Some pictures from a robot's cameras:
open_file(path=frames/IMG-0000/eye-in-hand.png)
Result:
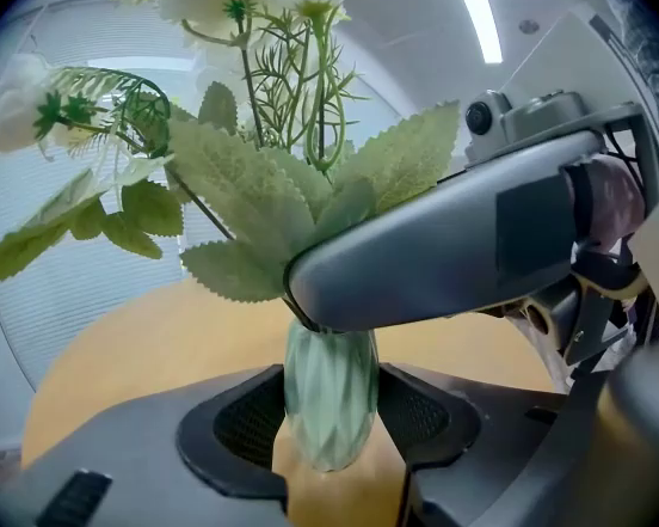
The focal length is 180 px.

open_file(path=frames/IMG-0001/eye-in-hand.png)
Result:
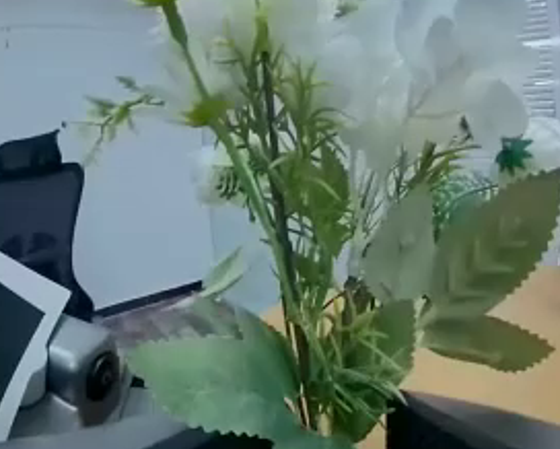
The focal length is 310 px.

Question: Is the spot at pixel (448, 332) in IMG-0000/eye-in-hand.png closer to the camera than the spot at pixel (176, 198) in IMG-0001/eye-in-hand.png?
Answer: yes

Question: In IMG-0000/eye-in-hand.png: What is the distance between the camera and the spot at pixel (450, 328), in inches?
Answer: roughly 10.8 inches

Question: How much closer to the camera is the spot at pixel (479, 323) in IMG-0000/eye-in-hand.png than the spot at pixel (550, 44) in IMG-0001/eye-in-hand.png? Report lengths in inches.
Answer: 11.2 inches

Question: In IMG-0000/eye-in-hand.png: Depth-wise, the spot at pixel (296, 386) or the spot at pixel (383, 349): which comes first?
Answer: the spot at pixel (296, 386)

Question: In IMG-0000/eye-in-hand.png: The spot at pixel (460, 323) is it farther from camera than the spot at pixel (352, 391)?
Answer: yes

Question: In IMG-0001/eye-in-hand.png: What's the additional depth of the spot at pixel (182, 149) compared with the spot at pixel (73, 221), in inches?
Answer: roughly 46.1 inches

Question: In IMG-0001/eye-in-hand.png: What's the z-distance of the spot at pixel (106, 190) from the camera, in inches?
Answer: roughly 81.0 inches

